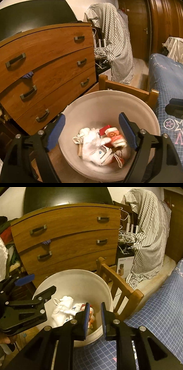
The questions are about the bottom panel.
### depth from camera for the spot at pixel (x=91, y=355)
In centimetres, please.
13.6

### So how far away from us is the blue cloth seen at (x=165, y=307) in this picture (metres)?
0.203

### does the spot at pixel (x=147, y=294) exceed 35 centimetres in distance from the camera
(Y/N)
Y

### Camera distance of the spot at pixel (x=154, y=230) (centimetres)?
75.8

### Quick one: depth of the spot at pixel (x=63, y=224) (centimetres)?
43.1

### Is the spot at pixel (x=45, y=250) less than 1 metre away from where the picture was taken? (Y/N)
Y

